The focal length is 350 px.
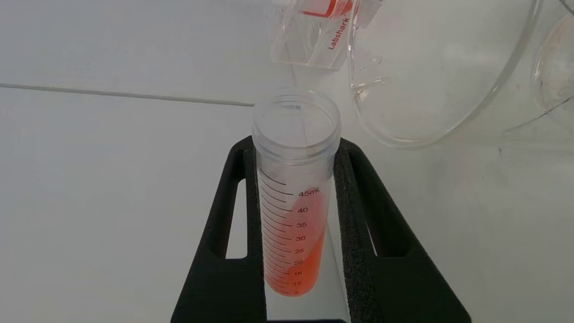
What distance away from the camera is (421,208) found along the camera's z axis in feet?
0.889

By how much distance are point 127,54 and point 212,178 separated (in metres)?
0.182

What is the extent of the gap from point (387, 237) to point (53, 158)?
1.096ft

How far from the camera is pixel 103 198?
0.315 metres

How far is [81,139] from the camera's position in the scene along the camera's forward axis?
33.4 centimetres

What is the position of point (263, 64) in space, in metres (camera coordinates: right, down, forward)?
(-0.032, -0.127, 0.462)

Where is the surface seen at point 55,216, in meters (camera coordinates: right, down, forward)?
(-0.203, 0.048, 0.294)

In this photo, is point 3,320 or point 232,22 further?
point 232,22

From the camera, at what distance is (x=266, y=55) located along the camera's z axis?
471 millimetres

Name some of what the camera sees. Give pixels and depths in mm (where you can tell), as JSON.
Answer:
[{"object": "tube", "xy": [295, 209], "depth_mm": 130}, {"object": "beaker", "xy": [441, 52]}]

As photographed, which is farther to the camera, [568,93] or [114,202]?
[114,202]

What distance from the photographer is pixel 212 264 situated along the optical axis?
77 millimetres

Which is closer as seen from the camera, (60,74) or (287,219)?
(287,219)

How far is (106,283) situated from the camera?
0.283m

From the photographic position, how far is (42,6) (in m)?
0.389

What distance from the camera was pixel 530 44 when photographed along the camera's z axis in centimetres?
18.1

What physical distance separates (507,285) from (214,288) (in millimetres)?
197

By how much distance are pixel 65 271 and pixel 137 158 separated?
4.74 inches
